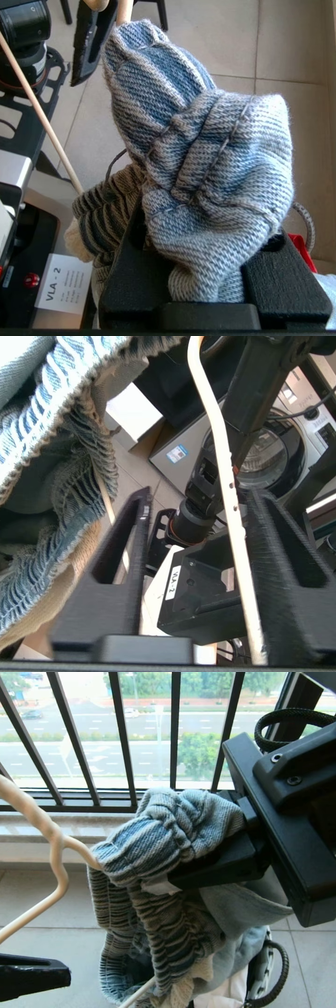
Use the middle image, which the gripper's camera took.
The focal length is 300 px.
### I'd like to know how much farther point (128, 436) is than point (171, 387) from where the camera is. Answer in a sentence.
Subtracting the depth of point (171, 387) from that of point (128, 436) gives 74cm.

### Point (166, 444) or point (171, 358): which one is nearer the camera? Answer in a sentence.
For point (166, 444) versus point (171, 358), closer to the camera is point (171, 358).

### Does point (139, 473) sit beyond the 310cm mark from the camera? Answer yes or no.
no

### Roughly how far is point (166, 444) from point (162, 478) in the actual scene? Answer in a sentence.
The distance from point (166, 444) to point (162, 478) is 22cm.

### Depth estimate for point (179, 465), please. Answer in a sentence.
The distance from the camera to point (179, 465) is 158cm.

### So how far away from us is point (162, 478) in this picture? Answer in a sentence.
Point (162, 478) appears at a camera distance of 169cm.

